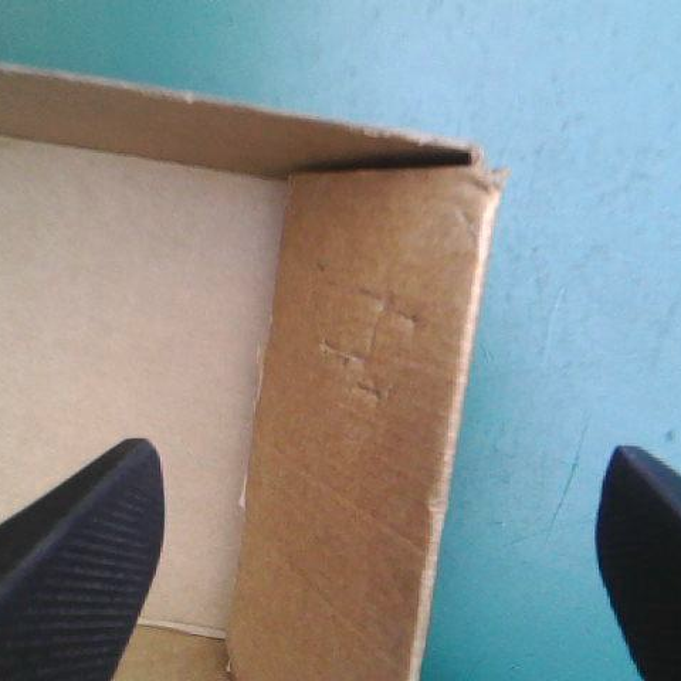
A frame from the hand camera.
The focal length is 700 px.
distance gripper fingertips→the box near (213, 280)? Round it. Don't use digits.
seventeen centimetres
